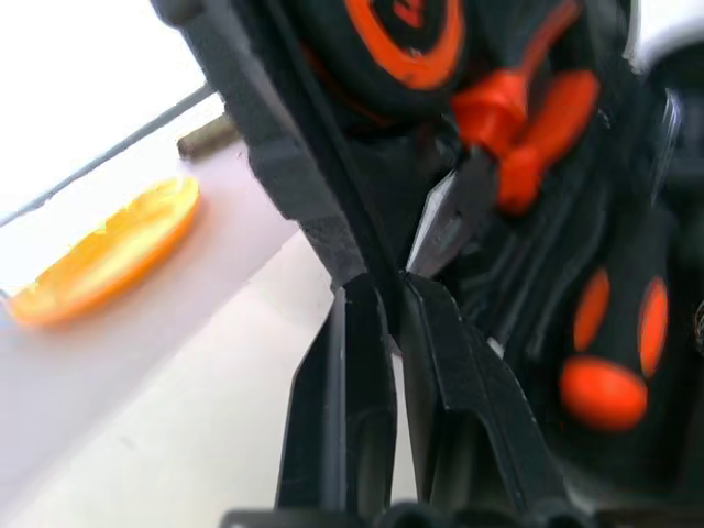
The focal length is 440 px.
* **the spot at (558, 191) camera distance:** 6 in.
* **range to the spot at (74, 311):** 13 in.
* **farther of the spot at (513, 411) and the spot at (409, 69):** The spot at (409, 69).
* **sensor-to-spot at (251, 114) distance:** 3 in.
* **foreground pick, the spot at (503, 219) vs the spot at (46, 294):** The spot at (503, 219).
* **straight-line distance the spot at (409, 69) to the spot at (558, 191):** 3 in.
